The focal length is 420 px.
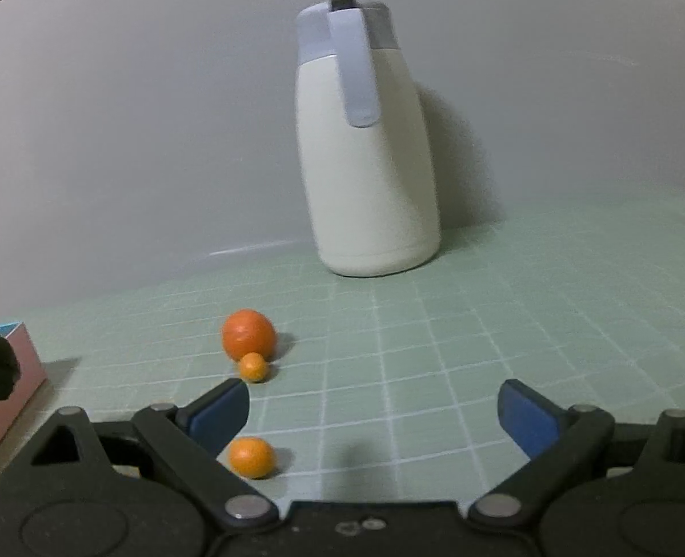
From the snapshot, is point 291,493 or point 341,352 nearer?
point 291,493

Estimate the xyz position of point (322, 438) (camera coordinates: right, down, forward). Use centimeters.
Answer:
(-1.2, 8.5, 21.7)

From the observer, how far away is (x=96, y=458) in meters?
0.07

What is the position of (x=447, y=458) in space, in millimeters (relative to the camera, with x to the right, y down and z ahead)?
(49, 86, 185)

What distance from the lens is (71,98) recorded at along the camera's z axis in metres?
0.48

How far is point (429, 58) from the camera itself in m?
0.45

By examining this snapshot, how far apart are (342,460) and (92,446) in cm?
14.8

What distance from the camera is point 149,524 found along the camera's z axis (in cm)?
5.1

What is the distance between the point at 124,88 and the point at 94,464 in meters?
0.56

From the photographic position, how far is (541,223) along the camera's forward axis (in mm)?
478

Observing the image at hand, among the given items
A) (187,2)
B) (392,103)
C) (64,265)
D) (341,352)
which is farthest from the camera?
(64,265)

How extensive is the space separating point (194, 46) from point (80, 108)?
195mm

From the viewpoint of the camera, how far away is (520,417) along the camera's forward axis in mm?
113

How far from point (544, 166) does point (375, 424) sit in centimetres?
42.5

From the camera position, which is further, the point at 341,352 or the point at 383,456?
the point at 341,352

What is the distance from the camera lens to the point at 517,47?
17.28 inches

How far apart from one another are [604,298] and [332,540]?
31.2 cm

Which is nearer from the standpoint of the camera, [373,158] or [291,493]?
[291,493]

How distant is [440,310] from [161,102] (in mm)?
435

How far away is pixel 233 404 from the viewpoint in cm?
12.4

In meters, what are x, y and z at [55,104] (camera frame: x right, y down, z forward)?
(-0.430, -0.255, 0.488)

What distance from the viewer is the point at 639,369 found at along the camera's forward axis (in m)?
0.20

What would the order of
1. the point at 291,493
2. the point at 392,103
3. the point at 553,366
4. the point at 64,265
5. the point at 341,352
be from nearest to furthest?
1. the point at 291,493
2. the point at 553,366
3. the point at 341,352
4. the point at 392,103
5. the point at 64,265
